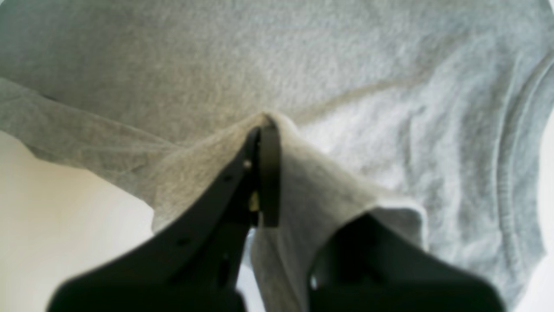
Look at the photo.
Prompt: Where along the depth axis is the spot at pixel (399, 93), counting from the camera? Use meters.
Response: It's about 0.183m away.

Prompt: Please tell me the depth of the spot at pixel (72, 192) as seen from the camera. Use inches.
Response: That's 9.2in.

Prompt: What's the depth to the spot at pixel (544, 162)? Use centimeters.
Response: That's 15.9cm.

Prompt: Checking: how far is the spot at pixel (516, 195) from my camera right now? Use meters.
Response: Depth: 0.159m.

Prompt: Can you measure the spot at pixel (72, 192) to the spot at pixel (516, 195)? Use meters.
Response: I'd say 0.374m.

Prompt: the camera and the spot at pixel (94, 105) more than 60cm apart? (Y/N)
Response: N

